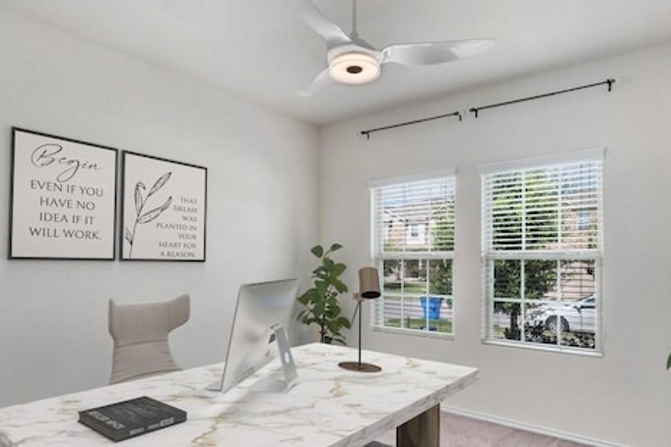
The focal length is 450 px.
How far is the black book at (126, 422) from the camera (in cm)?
139.8
